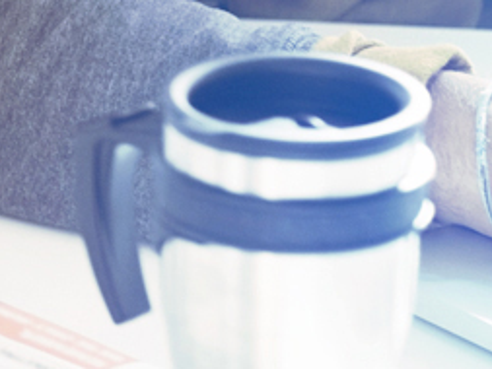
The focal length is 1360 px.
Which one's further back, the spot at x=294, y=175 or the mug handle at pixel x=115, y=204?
the mug handle at pixel x=115, y=204
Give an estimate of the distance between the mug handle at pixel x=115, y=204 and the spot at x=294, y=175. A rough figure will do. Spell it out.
eighty-one millimetres
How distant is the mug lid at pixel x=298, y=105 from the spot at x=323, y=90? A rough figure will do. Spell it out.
ten millimetres
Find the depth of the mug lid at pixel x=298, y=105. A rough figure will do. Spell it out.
four hundred two millimetres
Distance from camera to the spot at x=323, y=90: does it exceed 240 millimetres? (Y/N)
Y
